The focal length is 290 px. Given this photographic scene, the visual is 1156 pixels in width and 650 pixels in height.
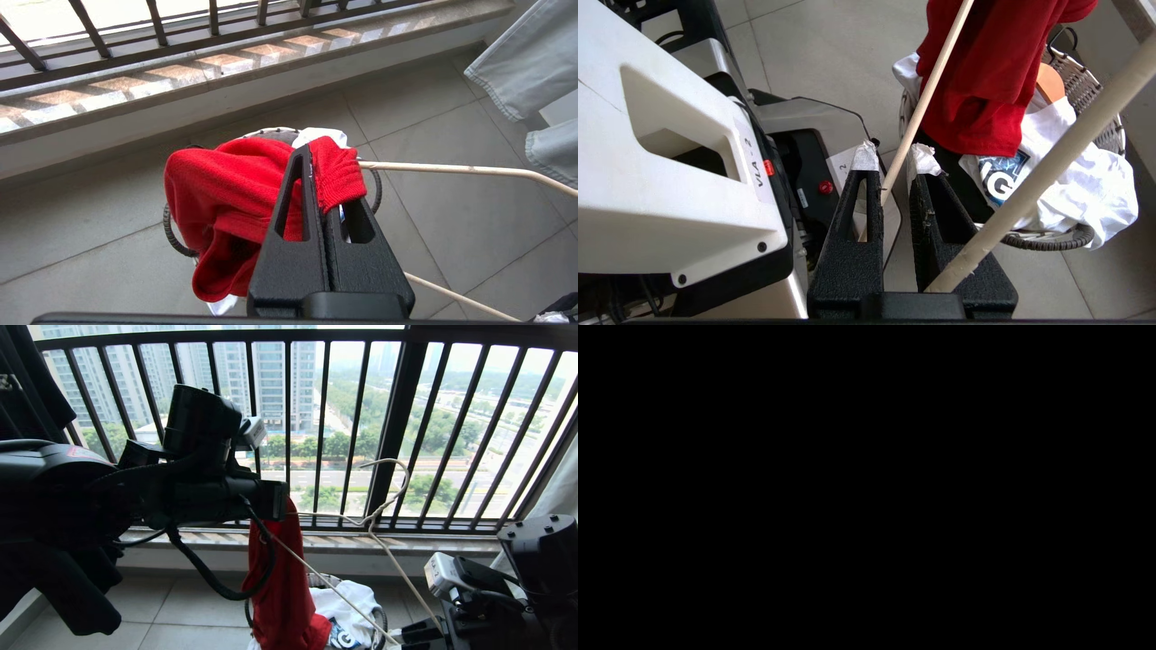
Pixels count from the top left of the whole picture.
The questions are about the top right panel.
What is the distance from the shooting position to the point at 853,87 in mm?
922

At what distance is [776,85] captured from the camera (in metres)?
0.96

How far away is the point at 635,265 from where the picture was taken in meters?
0.24

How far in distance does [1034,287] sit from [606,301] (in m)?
0.86

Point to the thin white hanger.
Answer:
[921, 103]

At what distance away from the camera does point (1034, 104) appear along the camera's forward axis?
52.2 cm

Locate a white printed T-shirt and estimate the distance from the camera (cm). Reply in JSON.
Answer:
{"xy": [1074, 180], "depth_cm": 45.3}

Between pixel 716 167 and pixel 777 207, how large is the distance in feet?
0.29

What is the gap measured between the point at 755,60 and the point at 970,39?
2.644 ft

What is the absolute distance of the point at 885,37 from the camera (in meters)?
0.95

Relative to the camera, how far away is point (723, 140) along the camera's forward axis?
316mm

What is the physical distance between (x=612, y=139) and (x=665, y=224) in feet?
0.19

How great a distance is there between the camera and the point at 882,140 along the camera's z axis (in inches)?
34.24

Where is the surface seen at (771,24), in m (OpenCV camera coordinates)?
(-0.345, -0.485, 1.018)

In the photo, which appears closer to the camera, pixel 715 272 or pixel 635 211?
pixel 635 211

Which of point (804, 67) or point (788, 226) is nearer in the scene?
point (788, 226)

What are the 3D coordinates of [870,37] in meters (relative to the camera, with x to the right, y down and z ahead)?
(0.002, -0.415, 0.959)

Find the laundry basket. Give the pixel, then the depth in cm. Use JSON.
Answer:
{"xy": [1074, 81], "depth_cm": 53.6}

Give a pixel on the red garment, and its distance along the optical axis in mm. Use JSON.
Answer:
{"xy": [984, 68], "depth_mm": 386}

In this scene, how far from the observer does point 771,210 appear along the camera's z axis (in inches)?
12.87

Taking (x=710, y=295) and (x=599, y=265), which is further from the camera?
(x=710, y=295)
